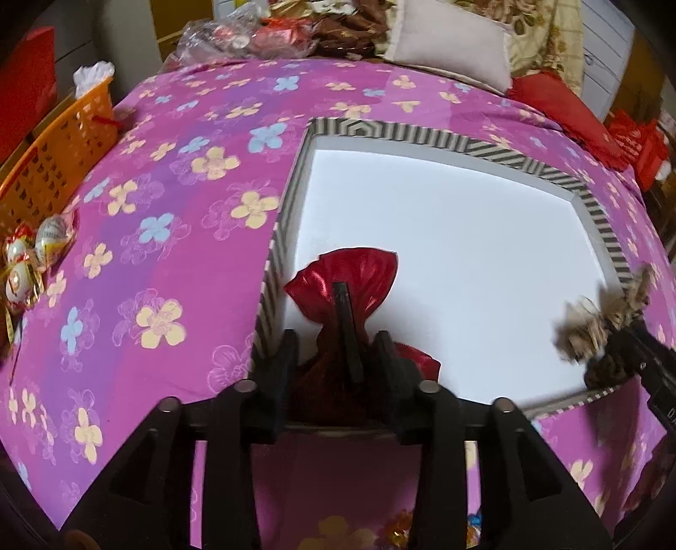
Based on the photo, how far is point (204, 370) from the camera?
13.0 centimetres

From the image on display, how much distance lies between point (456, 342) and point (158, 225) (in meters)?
0.24

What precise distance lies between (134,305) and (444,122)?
37.6 cm

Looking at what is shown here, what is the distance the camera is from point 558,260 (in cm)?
17.3

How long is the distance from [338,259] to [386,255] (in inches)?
1.10

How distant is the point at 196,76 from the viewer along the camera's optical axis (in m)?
0.40

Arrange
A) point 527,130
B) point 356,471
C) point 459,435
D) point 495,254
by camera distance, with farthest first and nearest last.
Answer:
point 527,130 > point 495,254 > point 356,471 > point 459,435

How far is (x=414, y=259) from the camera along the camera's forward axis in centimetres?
16.7

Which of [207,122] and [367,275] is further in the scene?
[207,122]

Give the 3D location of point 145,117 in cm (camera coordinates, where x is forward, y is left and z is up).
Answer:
(30.3, 33.4, 28.0)

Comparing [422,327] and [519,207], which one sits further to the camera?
[519,207]

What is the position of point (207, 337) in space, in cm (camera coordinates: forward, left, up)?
(14.0, 7.6, -3.6)

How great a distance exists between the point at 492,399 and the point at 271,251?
0.497ft

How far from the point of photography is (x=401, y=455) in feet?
0.36

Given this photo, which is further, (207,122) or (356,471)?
(207,122)

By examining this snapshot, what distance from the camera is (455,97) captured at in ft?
1.05

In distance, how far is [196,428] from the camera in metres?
0.06

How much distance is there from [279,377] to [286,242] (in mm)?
84

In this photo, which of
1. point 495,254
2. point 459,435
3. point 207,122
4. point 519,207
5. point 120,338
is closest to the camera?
point 459,435

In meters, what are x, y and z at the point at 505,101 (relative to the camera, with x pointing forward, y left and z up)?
(0.338, -0.333, 0.341)

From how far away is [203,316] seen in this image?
0.15 metres

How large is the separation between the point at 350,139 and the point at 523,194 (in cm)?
18.7

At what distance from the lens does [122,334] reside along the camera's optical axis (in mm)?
136
